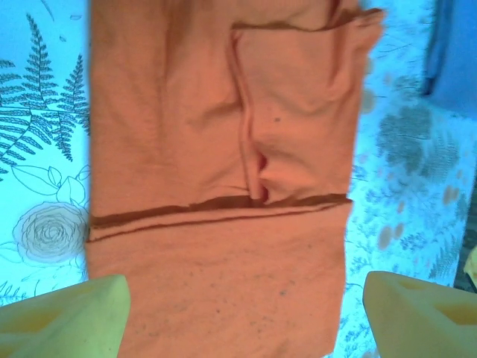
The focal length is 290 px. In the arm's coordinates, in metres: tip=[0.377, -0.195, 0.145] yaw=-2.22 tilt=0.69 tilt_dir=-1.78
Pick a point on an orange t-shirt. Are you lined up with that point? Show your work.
Orange t-shirt: pixel (223, 149)
Going straight down, the gripper lands at: (132, 206)
Error right in the picture ~ 0.075 m
Error up in the picture ~ 0.033 m
Picture right, in the arm's axes = (cos(yaw), sin(yaw)) = (cos(-2.22), sin(-2.22)) = (-0.605, -0.797)
Picture up, in the arm's axes = (-sin(yaw), cos(yaw)) = (0.797, -0.605)
Move = error right * picture right + error up * picture up = 0.075 * (-0.605, -0.797) + 0.033 * (0.797, -0.605) = (-0.019, -0.080) m
Target = tip + move = (0.377, -0.195) + (-0.019, -0.080) = (0.358, -0.275) m
Distance to move = sqrt((-0.019)**2 + (-0.080)**2) = 0.082 m
Lined up (within 0.02 m)? 0.082 >= 0.02, so no
